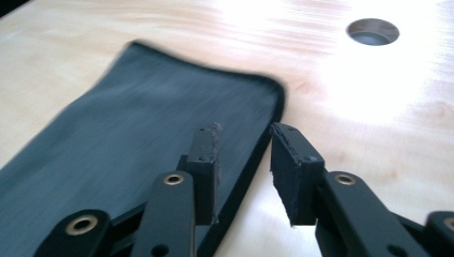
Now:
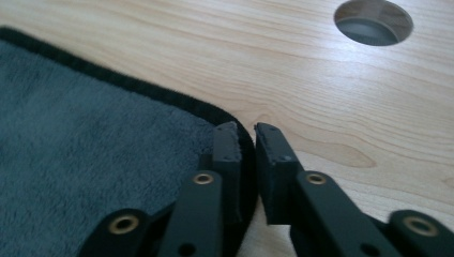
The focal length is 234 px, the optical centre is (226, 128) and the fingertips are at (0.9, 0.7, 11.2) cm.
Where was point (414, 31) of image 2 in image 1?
[401, 37]
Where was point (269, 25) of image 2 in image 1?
[303, 35]
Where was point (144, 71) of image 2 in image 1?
[224, 63]
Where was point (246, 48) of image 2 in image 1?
[289, 49]
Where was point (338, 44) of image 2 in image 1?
[351, 46]
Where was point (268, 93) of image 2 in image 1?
[305, 73]
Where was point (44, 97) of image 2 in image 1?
[157, 78]
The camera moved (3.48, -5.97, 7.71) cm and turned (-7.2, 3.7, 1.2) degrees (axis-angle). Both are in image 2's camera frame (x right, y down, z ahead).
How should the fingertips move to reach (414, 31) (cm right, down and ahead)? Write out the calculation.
In image 1: (401, 37)
Lens distortion: small
Corrected for the turn = (401, 37) rotated by (7.2, -3.7, -1.2) degrees = (386, 3)
Disparity in x = 386 - 414 = -28 px
Pixels from centre = 386 - 226 = 160 px
Depth = (focal length * move right - pixels from centre * move ahead) / disparity = (234 * 3.48 - 160 * 7.71) / (-28) = (814.32 - 1233.6) / (-28) = -419.28 / (-28) = 15.0 cm
Right of the camera = (x - centre x) * depth / focal length = (414 - 226) * 15.0 / 234 = 12.1 cm
Down from the camera = (y - centre y) * depth / focal length = (31 - 128) * 15.0 / 234 = -6.2 cm
From the fingertips = (right, down, depth) - fingertips = (12.1, -6.2, 15.0) - (0.9, 0.7, 11.2) = (11.2, -6.9, 3.8) cm
Would the fingertips close on that exact spot? no
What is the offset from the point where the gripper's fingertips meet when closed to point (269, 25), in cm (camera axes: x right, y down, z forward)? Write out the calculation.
In image 1: (303, 35)
Lens distortion: small
Corrected for the turn = (303, 35) rotated by (7.2, -3.7, -1.2) degrees = (288, 0)
Disparity in y = 0 - 25 = -25 px
Pixels from centre = 0 - 128 = -128 px
Depth = (focal length * move down - pixels from centre * move ahead) / disparity = (234 * (-5.97) - (-128) * 7.71) / (-25) = (-1396.98 - (-986.88)) / (-25) = -410.1 / (-25) = 16.4 cm
Right of the camera = (x - centre x) * depth / focal length = (269 - 226) * 16.4 / 234 = 3.0 cm
Down from the camera = (y - centre y) * depth / focal length = (25 - 128) * 16.4 / 234 = -7.2 cm
From the fingertips = (right, down, depth) - fingertips = (3.0, -7.2, 16.4) - (0.9, 0.7, 11.2) = (2.1, -7.9, 5.2) cm
Would the fingertips close on that exact spot? no
